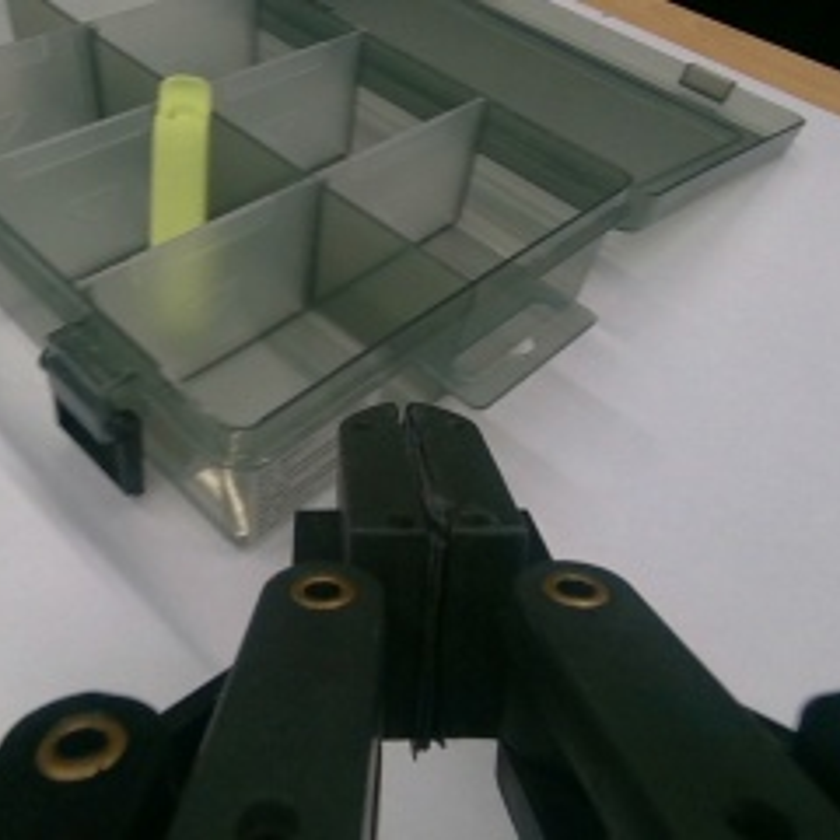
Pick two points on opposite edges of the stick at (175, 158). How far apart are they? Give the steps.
Real span ~ 1.3 cm
Edges: (150, 158), (206, 160)
Span in the image = sqrt((206 - 150)**2 + (160 - 158)**2) = 56 px
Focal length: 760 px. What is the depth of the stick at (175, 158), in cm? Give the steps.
Depth = focal length * real span / span in the image = 760 * 1.3 / 56 = 17.6 cm
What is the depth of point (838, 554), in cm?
17.2
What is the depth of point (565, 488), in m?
0.18
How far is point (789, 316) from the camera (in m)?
0.22
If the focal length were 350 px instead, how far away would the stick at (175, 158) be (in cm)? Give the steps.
Depth = focal length * real span / span in the image = 350 * 1.3 / 56 = 8.1 cm
